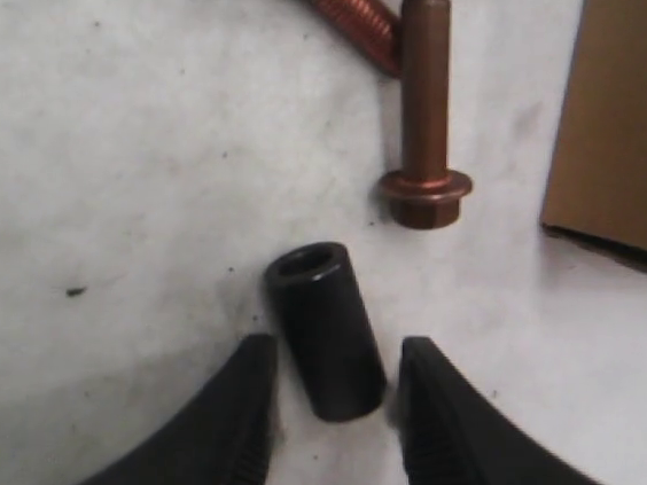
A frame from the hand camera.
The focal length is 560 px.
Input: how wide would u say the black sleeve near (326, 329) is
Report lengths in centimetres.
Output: 1.7 cm
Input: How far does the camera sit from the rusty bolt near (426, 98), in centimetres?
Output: 11.2 cm
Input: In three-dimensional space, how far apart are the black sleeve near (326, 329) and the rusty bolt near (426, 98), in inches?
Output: 2.0 in
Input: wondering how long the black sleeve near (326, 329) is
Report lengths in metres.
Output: 0.038 m
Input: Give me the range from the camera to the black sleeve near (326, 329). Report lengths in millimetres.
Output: 109 mm
